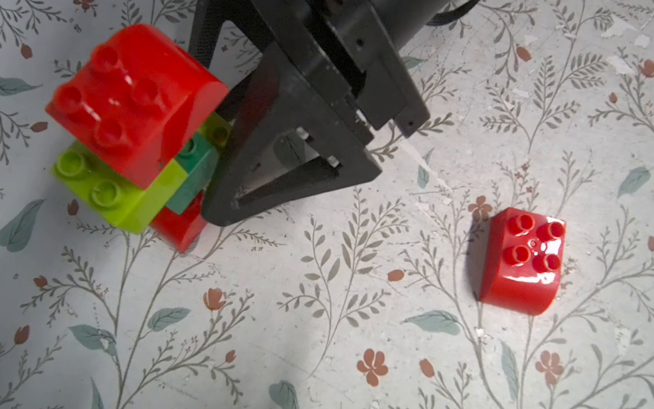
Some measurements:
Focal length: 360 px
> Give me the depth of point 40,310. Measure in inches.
7.6
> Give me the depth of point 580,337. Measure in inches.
7.6
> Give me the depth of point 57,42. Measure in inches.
9.3
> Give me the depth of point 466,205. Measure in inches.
8.4
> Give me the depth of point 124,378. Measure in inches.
7.2
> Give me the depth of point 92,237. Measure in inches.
8.0
